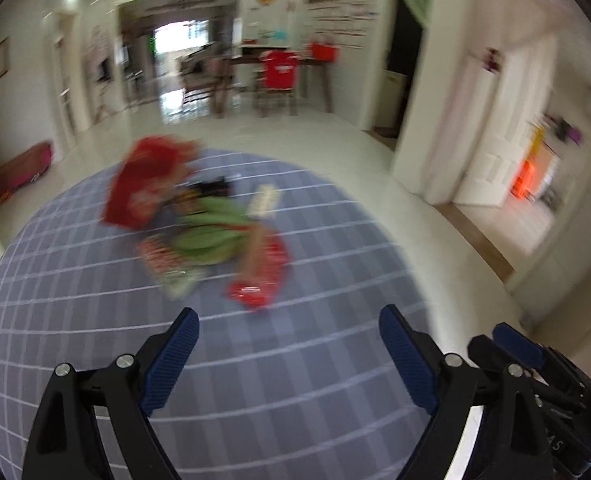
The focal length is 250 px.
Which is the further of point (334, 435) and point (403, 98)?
point (403, 98)

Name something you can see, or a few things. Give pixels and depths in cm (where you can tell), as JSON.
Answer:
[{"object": "red shirt", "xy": [282, 69], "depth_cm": 218.0}, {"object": "white door", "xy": [500, 134]}, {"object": "red packet", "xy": [262, 275], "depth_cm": 19.5}, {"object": "red carton", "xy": [141, 186], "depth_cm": 18.7}, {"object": "striped wrapper", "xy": [161, 255], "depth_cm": 20.9}, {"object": "pale flat pack", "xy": [264, 200], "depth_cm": 28.0}]

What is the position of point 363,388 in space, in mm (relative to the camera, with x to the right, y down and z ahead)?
(50, 109, 153)

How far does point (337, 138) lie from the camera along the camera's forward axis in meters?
2.271

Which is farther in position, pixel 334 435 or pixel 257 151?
pixel 257 151

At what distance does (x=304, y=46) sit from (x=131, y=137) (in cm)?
273.6

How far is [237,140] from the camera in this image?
2.044m

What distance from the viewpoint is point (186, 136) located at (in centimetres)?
208.5

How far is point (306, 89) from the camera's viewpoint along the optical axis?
3.217 meters

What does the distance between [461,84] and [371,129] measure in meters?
1.634

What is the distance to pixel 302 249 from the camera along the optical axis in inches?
9.50

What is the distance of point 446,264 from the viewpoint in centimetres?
120.7

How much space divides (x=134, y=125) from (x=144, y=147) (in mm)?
3259

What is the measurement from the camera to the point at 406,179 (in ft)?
5.547

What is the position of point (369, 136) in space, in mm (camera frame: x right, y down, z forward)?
(798, -1111, 2432)

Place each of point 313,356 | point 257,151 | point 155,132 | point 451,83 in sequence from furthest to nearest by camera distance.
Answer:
point 155,132, point 257,151, point 451,83, point 313,356

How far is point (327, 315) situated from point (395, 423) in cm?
10.7

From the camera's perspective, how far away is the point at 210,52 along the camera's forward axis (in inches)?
142.95
